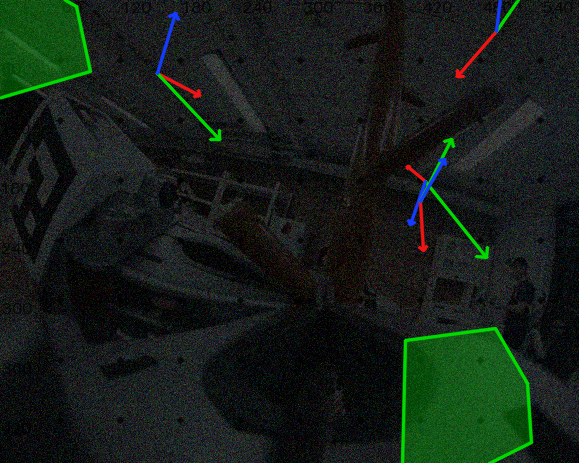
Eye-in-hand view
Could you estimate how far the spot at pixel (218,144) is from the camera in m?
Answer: 3.22
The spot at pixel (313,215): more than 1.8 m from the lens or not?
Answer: Yes.
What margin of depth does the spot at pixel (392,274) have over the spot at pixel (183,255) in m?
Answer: 2.40
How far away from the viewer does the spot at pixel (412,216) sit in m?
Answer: 2.44
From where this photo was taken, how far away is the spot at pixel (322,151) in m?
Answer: 2.79
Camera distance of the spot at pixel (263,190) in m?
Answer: 2.65
